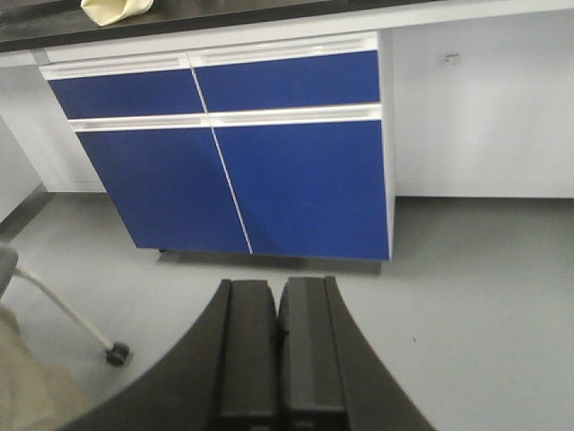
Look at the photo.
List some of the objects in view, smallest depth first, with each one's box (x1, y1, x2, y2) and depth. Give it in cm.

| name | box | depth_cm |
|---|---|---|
| blue cabinet | [196, 51, 380, 111] | 87.3 |
| blue cabinet | [49, 69, 204, 119] | 99.3 |
| blue cabinet | [216, 121, 389, 259] | 108.2 |
| blue cabinet | [78, 128, 248, 252] | 119.2 |

